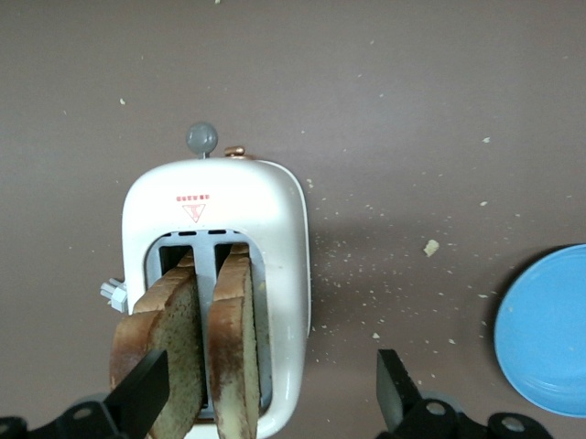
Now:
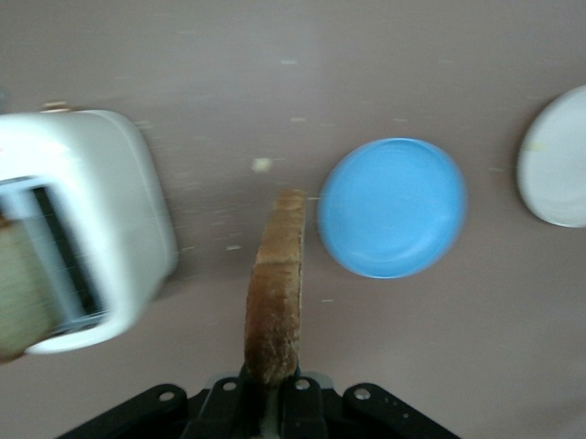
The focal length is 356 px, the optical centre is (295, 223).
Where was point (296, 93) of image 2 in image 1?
[486, 174]
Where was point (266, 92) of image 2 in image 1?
[453, 169]
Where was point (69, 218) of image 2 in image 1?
[256, 284]
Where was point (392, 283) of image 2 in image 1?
[564, 421]
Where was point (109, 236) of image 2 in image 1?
[293, 314]
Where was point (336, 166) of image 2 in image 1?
[517, 264]
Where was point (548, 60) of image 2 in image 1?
out of view
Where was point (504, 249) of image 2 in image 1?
out of view
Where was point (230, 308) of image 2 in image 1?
[354, 407]
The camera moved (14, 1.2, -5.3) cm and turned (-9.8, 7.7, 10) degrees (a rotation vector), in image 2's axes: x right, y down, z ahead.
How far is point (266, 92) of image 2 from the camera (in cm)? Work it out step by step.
In image 1: (453, 169)
Lens distortion: small
Without the rotation = (453, 169) rotated by (9.8, -7.7, -10) degrees = (388, 86)
Parallax in x = 388 - 266 = 122 px
Pixels from centre = 388 - 295 = 93 px
Depth = (focal length × move right - pixels from centre × move ahead) / parallax = (356 × 14 - 93 × (-5.3)) / 122 = (4984 - (-492.9)) / 122 = 5476.9 / 122 = 44.9 cm
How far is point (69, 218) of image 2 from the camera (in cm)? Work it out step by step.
In image 1: (256, 284)
Lens distortion: small
Without the rotation = (256, 284) rotated by (9.8, -7.7, -10) degrees = (214, 233)
Parallax in x = 214 - 69 = 145 px
Pixels from centre = 214 - 295 = -81 px
Depth = (focal length × move right - pixels from centre × move ahead) / parallax = (356 × 14 - (-81) × (-5.3)) / 145 = (4984 - 429.3) / 145 = 4554.7 / 145 = 31.4 cm
